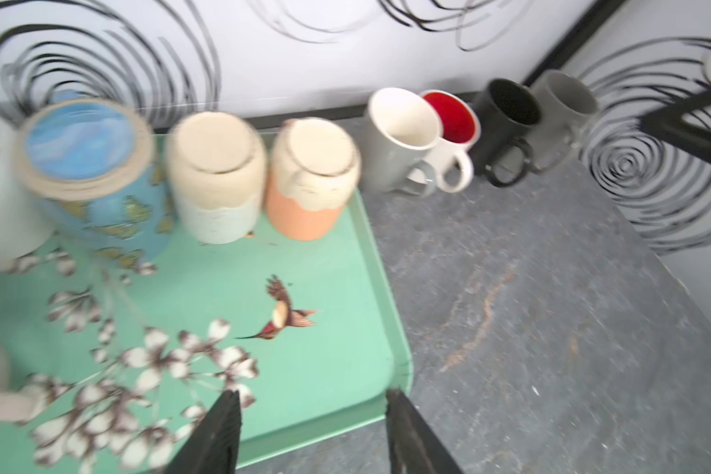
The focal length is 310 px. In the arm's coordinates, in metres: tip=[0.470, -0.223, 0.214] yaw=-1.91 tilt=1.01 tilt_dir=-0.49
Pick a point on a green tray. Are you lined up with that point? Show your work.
Green tray: pixel (329, 365)
Where the gripper would land if lowered vertically: (259, 412)
Offset right in the picture ≈ 0.064 m
Offset up in the picture ≈ 0.036 m
Picture right, in the arm's axes = (cos(yaw), sin(yaw)) = (cos(-1.91), sin(-1.91)) = (-0.333, -0.943)
Picture up, in the arm's axes = (-sin(yaw), cos(yaw)) = (0.943, -0.333)
Move = offset right * picture right + offset up * picture up = 0.064 * (-0.333, -0.943) + 0.036 * (0.943, -0.333) = (0.013, -0.072) m
Target = tip + move = (0.470, -0.223) + (0.013, -0.072) = (0.483, -0.295) m
Length of the move = sqrt(0.013^2 + (-0.072)^2) = 0.073 m
Lined up (within 0.02 m)? 0.073 >= 0.02, so no
